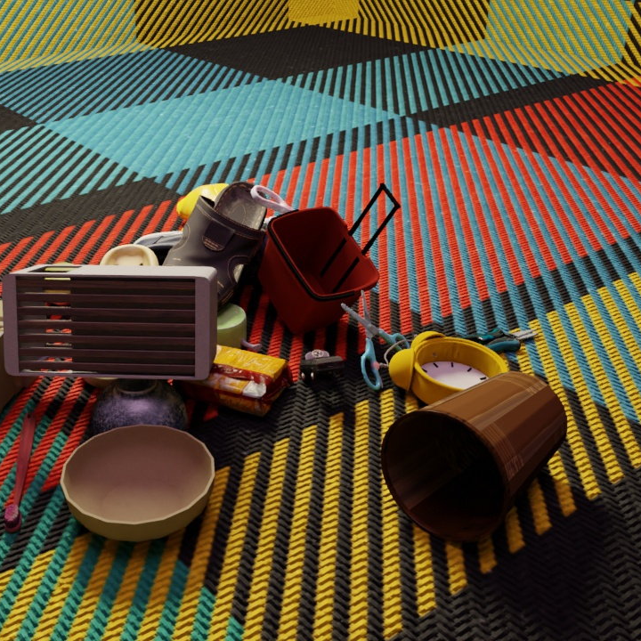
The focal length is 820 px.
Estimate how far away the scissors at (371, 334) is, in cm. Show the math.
Opposite edges: (346, 304), (372, 389)
True size across the line of sight: about 11.4 cm
Size in the image = sqrt((372 - 346)^2 + (389 - 304)^2) = 89 px
Distance = focal length * true size / size in the image = 820 * 11.4 / 89 = 105.0 cm
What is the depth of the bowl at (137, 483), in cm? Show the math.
Opposite edges: (60, 483), (213, 483)
True size across the line of sight: about 15.3 cm
Size in the image = 213 - 60 = 153 px
Distance = focal length * true size / size in the image = 820 * 15.3 / 153 = 82.0 cm
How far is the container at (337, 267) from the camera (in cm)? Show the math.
Opposite edges: (263, 251), (399, 209)
True size across the line of sight: about 19.0 cm
Size in the image = sqrt((399 - 263)^2 + (251 - 209)^2) = 142 px
Distance = focal length * true size / size in the image = 820 * 19.0 / 142 = 109.7 cm
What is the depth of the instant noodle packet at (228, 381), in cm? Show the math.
Opposite edges: (180, 382), (272, 405)
True size across the line of sight: about 11.6 cm
Size in the image = sqrt((272 - 180)^2 + (405 - 382)^2) = 95 px
Distance = focal length * true size / size in the image = 820 * 11.6 / 95 = 100.1 cm
